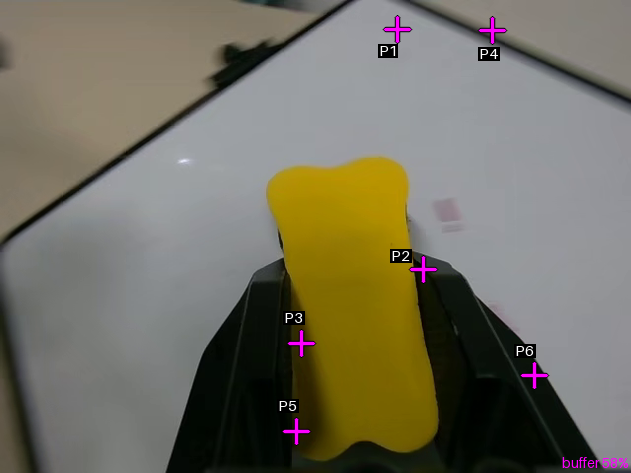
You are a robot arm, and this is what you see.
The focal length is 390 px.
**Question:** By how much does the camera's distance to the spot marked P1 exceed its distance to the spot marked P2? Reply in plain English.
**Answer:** 6.2 centimeters more distance.

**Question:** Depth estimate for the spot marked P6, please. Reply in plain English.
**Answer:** Estimated at 6.1 centimeters.

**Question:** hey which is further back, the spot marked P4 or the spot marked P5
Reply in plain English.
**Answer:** Looks like the spot marked P4.

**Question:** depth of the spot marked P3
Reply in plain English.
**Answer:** 8.4 centimeters, roughly.

